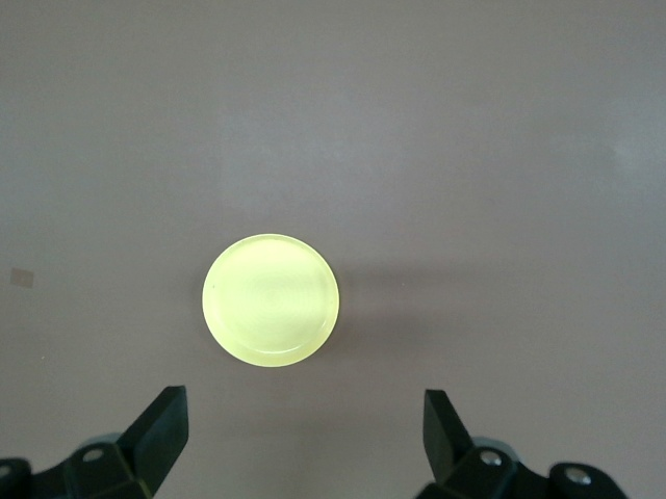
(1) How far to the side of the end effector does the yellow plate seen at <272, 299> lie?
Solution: Left: 7.4 cm.
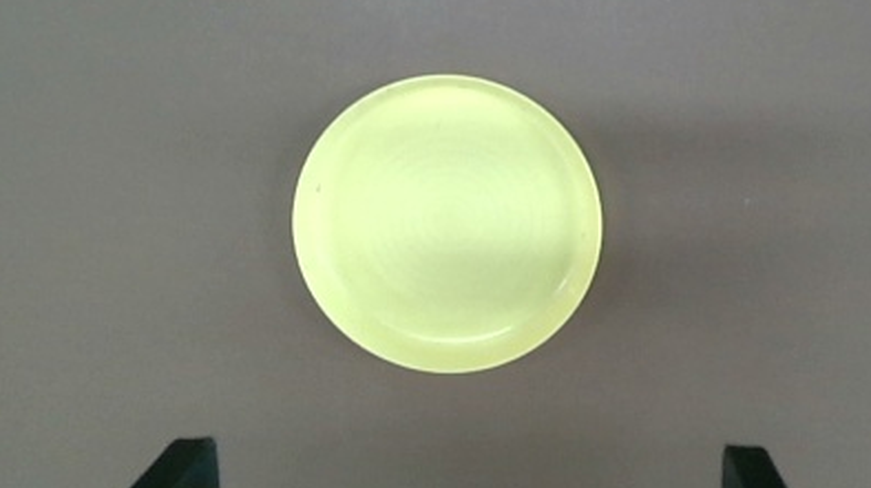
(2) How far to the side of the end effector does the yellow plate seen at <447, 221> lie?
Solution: Left: 3.9 cm.
